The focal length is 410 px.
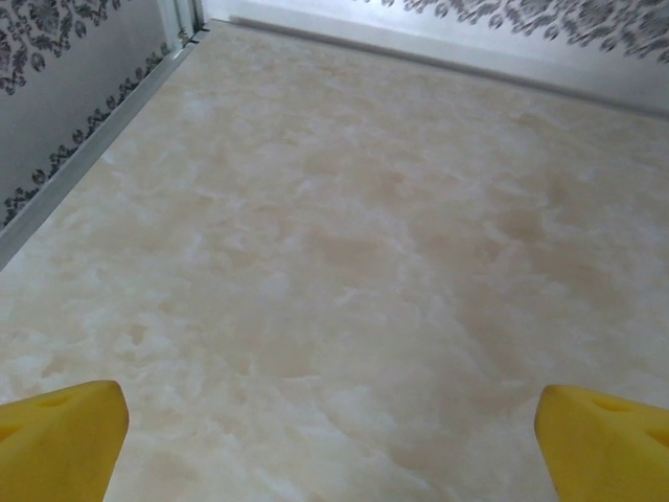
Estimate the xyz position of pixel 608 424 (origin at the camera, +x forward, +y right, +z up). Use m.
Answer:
(0.072, 0.050, -0.030)

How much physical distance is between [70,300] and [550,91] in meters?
0.512

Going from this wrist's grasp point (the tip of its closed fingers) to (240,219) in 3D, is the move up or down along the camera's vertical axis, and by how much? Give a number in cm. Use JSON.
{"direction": "up", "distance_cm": 6.1}

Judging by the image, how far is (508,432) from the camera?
23.9cm

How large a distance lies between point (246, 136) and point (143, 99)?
132 millimetres

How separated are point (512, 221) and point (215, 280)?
0.782ft

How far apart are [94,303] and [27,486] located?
0.226 meters

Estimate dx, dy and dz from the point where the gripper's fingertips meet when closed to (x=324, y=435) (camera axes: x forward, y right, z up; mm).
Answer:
(137, -3, -68)

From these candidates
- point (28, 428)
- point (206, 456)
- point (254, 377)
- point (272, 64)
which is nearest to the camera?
point (28, 428)

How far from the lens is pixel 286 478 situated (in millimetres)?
218

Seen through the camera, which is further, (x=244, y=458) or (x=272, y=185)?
(x=272, y=185)

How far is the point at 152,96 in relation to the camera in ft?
1.283

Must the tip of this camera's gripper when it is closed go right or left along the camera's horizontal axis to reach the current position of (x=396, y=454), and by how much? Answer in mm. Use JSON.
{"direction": "right", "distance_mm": 38}

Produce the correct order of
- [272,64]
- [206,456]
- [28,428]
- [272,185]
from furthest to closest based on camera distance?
[272,64] → [272,185] → [206,456] → [28,428]

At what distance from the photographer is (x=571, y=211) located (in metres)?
0.345

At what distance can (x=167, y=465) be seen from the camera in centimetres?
21.7

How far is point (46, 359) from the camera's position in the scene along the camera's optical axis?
0.244 m

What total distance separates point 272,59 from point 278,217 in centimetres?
22.3

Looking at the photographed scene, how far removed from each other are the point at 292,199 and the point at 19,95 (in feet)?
0.781

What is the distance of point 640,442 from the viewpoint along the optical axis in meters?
0.066

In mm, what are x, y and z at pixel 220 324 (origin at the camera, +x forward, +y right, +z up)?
(265, -69, -45)

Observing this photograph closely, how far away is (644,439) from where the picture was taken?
0.067m

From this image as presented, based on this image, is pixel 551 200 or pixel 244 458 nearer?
pixel 244 458

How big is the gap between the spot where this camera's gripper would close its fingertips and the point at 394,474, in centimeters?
15.9

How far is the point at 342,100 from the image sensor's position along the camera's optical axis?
1.344 ft

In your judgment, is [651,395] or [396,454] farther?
[651,395]

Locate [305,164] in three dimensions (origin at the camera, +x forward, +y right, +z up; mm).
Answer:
(354, -19, 77)
